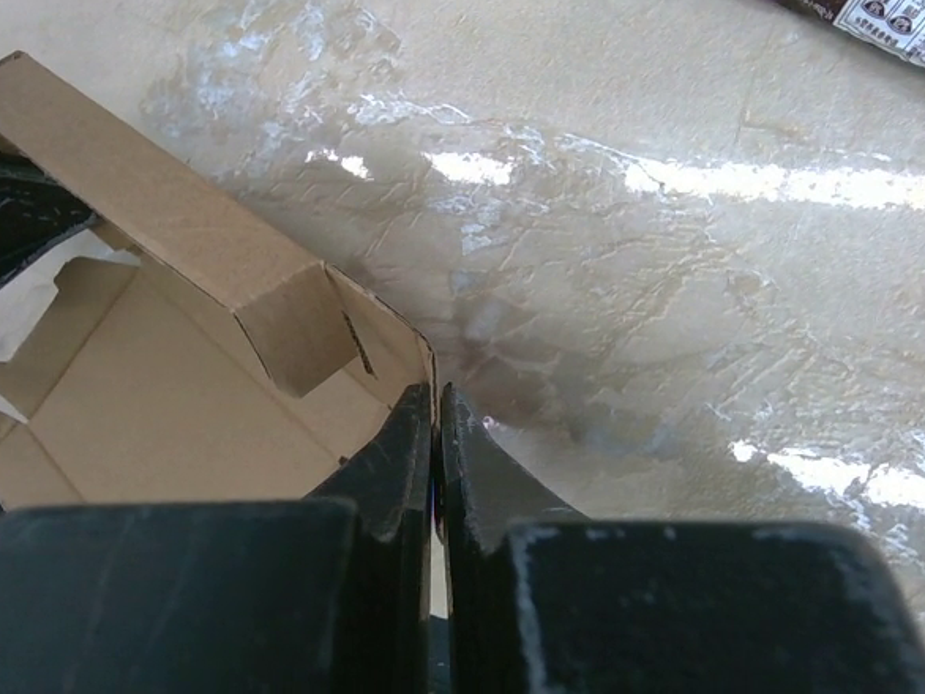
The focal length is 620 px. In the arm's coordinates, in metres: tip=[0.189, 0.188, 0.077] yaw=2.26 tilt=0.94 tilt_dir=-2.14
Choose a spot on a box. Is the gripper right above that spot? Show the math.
Box: pixel (218, 369)
Going straight down, the gripper lands at: (518, 377)
Gap right in the picture ≈ -0.111 m
Gap up in the picture ≈ 0.001 m
Picture right, in the arm's axes = (cos(yaw), sin(yaw)) = (cos(2.26), sin(2.26)) = (-0.636, 0.772)
Picture up, in the arm's axes = (-sin(yaw), cos(yaw)) = (-0.772, -0.636)
Move = gap right × picture right + gap up × picture up = -0.111 × (-0.636, 0.772) + 0.001 × (-0.772, -0.636) = (0.070, -0.086) m
Target = tip + move = (0.189, 0.188) + (0.070, -0.086) = (0.259, 0.102) m
Distance to move = √(0.070² + (-0.086)²) = 0.111 m
Lined up (within 0.02 m)? 0.111 ≥ 0.02, so no
